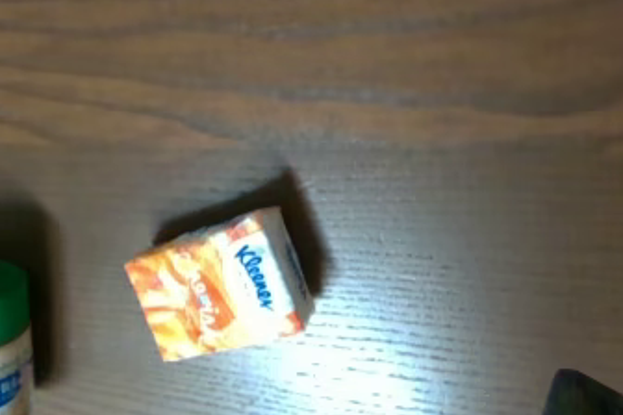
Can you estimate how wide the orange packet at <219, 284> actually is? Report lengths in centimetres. 5.2
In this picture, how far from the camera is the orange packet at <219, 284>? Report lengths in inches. 10.0
